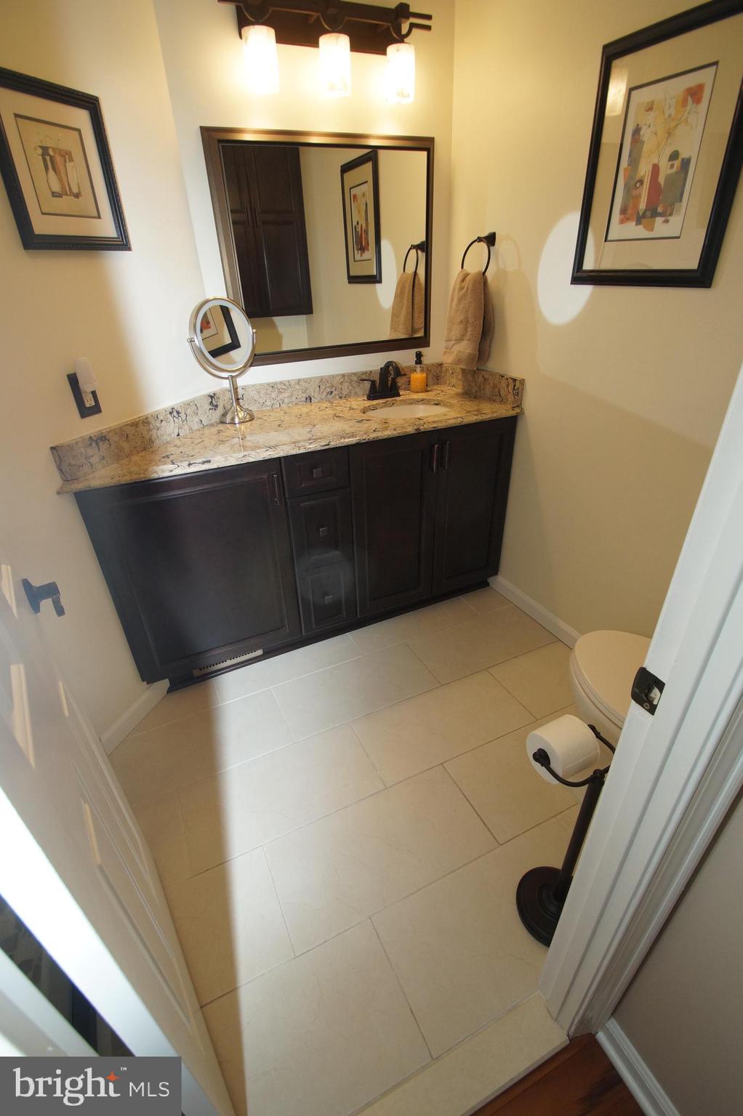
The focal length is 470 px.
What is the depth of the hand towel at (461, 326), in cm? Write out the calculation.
Endpoints: (472, 271), (459, 368)
Physical size ≈ 42.3 cm
Size in the image = sqrt((472 - 459)^2 + (368 - 271)^2) = 98 px
Depth = focal length * physical size / size in the image = 470 * 42.3 / 98 = 202.9 cm
